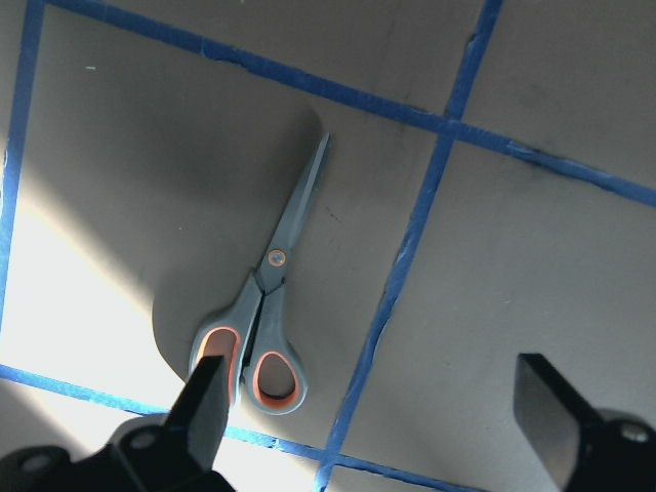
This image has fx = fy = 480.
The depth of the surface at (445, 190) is 28.7 cm.
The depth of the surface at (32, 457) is 9.0 cm.
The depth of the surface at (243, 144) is 27.9 cm.
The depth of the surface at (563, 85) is 27.2 cm.
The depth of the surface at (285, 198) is 28.8 cm.
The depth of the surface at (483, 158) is 28.2 cm.
